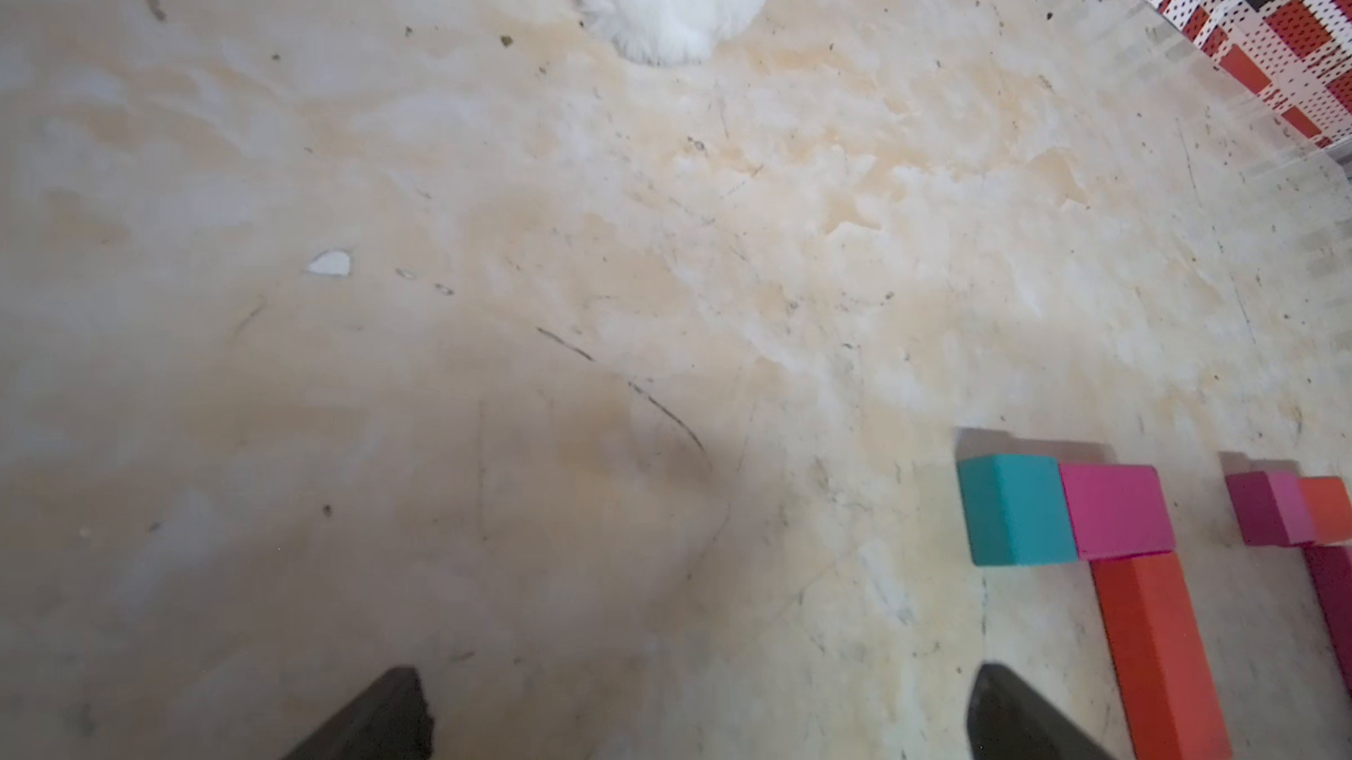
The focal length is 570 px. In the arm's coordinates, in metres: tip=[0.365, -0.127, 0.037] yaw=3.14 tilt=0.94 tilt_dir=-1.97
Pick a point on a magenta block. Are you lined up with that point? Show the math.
Magenta block: at (1114, 494)
Spot straight below the gripper: (631, 680)
Error right in the picture ≈ 0.165 m
Error up in the picture ≈ 0.045 m
Picture right, in the arm's axes = (cos(yaw), sin(yaw)) = (cos(3.14), sin(3.14)) = (-1.000, 0.002)
Picture up, in the arm's axes = (-sin(yaw), cos(yaw)) = (-0.002, -1.000)
Move = error right × picture right + error up × picture up = 0.165 × (-1.000, 0.002) + 0.045 × (-0.002, -1.000) = (-0.165, -0.045) m
Goal = tip + move = (0.365, -0.127) + (-0.165, -0.045) = (0.200, -0.172) m
Length of the move = √((-0.165)² + (-0.045)²) = 0.171 m
Lined up (within 0.02 m)? 0.171 ≥ 0.02, so no
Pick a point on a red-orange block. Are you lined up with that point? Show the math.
Red-orange block: at (1153, 635)
Spot straight below the gripper: (631, 680)
Error right in the picture ≈ 0.171 m
Error up in the picture ≈ 0.004 m
Picture right, in the arm's axes = (cos(yaw), sin(yaw)) = (cos(3.14), sin(3.14)) = (-1.000, 0.002)
Picture up, in the arm's axes = (-sin(yaw), cos(yaw)) = (-0.002, -1.000)
Move = error right × picture right + error up × picture up = 0.171 × (-1.000, 0.002) + 0.004 × (-0.002, -1.000) = (-0.171, -0.004) m
Goal = tip + move = (0.365, -0.127) + (-0.171, -0.004) = (0.194, -0.131) m
Length of the move = √((-0.171)² + (-0.004)²) = 0.171 m
Lined up (within 0.02 m)? 0.171 ≥ 0.02, so no
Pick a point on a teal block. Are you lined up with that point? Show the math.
Teal block: at (1018, 522)
Spot straight below the gripper: (631, 680)
Error right in the picture ≈ 0.111 m
Error up in the picture ≈ 0.034 m
Picture right, in the arm's axes = (cos(yaw), sin(yaw)) = (cos(3.14), sin(3.14)) = (-1.000, 0.002)
Picture up, in the arm's axes = (-sin(yaw), cos(yaw)) = (-0.002, -1.000)
Move = error right × picture right + error up × picture up = 0.111 × (-1.000, 0.002) + 0.034 × (-0.002, -1.000) = (-0.111, -0.034) m
Goal = tip + move = (0.365, -0.127) + (-0.111, -0.034) = (0.254, -0.161) m
Length of the move = √((-0.111)² + (-0.034)²) = 0.116 m
Lined up (within 0.02 m)? 0.116 ≥ 0.02, so no
